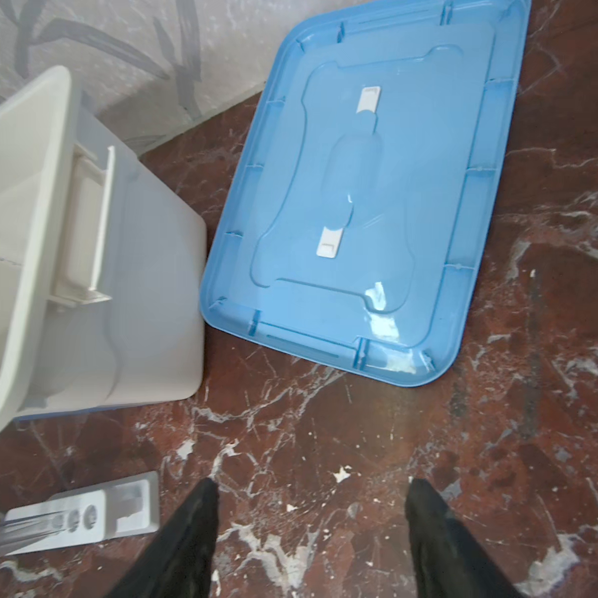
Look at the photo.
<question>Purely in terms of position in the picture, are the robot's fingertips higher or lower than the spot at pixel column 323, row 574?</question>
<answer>higher</answer>
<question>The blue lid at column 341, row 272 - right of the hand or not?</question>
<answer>yep</answer>
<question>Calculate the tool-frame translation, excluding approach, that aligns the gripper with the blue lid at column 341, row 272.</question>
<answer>right 3.3 cm, down 2.4 cm</answer>
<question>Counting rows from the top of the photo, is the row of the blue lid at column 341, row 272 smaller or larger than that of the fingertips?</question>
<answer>smaller</answer>
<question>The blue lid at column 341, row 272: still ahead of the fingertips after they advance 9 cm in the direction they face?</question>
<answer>yep</answer>
